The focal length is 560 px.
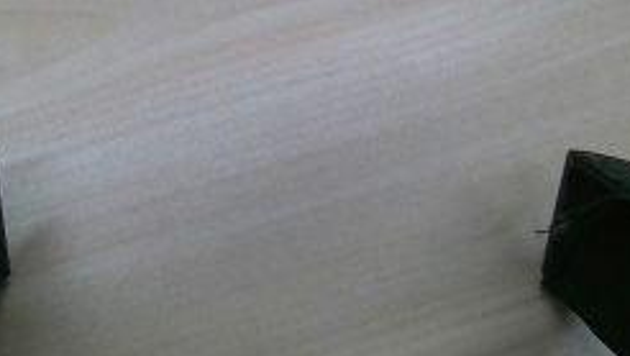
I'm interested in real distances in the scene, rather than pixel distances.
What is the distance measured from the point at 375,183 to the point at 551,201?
3.3 centimetres

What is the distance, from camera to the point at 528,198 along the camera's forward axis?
0.11m

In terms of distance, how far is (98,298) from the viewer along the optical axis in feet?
0.31

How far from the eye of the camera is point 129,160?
106 mm

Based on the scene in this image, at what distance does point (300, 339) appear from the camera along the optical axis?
0.10m

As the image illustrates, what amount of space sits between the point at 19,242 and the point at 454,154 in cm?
8.5

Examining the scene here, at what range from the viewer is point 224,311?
98 mm

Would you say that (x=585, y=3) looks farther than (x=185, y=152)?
Yes

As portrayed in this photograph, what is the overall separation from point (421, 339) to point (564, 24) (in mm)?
78

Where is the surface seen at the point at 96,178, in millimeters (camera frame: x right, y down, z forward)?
(-43, 0, 103)

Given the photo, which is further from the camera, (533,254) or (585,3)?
(585,3)

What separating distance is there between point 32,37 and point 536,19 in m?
0.11

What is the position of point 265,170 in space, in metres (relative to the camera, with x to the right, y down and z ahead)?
(-0.010, -0.002, 0.109)

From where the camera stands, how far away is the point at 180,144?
10.8 centimetres

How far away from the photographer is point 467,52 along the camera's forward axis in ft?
0.41

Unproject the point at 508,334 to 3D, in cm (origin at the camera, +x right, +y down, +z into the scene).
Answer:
(3.3, 2.7, 10.4)

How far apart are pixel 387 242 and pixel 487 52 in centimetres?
4.9

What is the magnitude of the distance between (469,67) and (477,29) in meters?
0.01

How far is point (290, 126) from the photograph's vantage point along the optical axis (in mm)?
113

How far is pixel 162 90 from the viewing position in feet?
0.37
